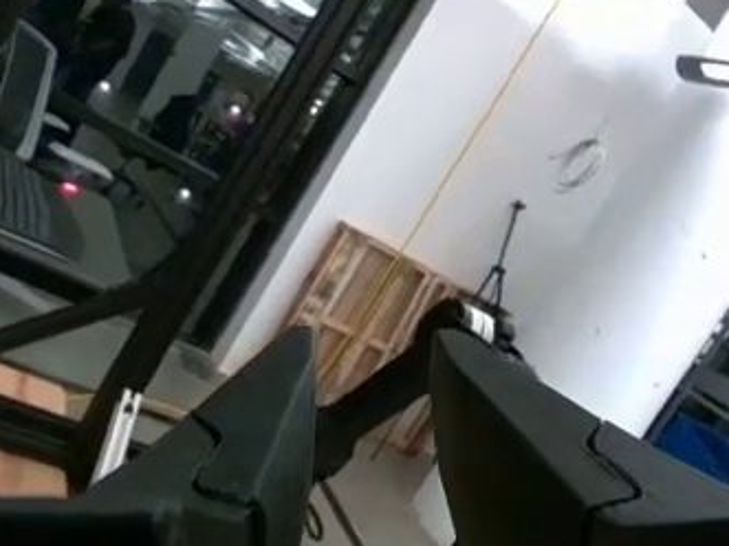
Prompt: Of the point at x=93, y=130 and the point at x=481, y=421, which one is farther from the camera?
Response: the point at x=93, y=130

Prompt: In this photo, does the point at x=454, y=93 lie less than 1.9 meters from the point the shot was taken from? Return a boolean.
Response: false

Prompt: Length of the straight line joining the point at x=481, y=421 and the point at x=254, y=434?
Response: 0.03 meters

Prompt: Which of these two is further from the camera: the point at x=254, y=434, the point at x=595, y=1?
Response: the point at x=595, y=1

Prompt: the depth at the point at x=390, y=183?
Response: 3.46 meters

